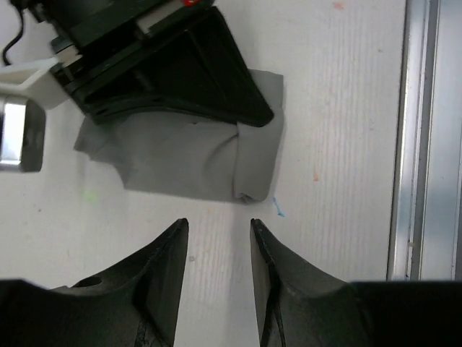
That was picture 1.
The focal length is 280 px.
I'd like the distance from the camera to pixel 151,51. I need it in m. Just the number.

0.154

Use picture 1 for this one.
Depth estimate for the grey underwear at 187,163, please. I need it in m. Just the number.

0.225

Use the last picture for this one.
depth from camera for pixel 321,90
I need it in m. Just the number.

0.211

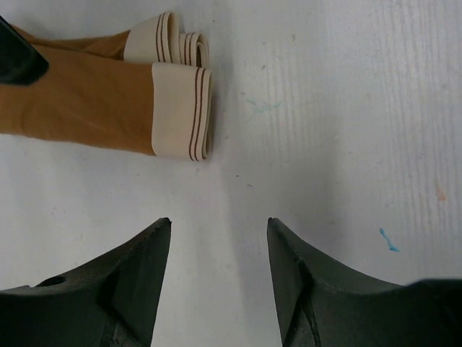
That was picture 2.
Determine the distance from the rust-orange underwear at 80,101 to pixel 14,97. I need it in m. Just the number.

0.080

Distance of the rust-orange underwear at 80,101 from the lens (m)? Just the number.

0.194

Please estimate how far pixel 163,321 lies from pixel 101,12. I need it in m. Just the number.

0.251

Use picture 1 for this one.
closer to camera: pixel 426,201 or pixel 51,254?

pixel 426,201

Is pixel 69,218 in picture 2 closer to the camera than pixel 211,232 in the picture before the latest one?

No

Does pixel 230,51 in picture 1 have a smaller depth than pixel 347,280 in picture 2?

No

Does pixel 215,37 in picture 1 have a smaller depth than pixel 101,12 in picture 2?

Yes

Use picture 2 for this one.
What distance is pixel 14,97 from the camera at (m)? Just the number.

0.227

